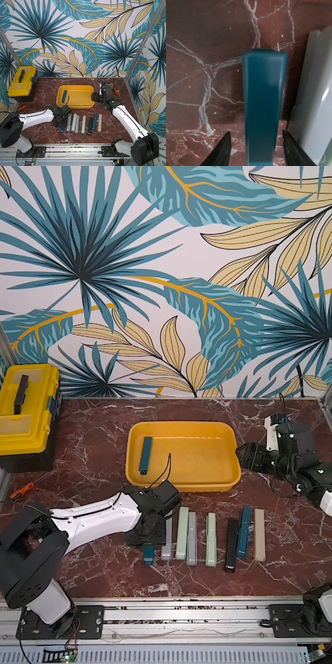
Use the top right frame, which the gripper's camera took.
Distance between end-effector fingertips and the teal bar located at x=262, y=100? 0.049 m away.
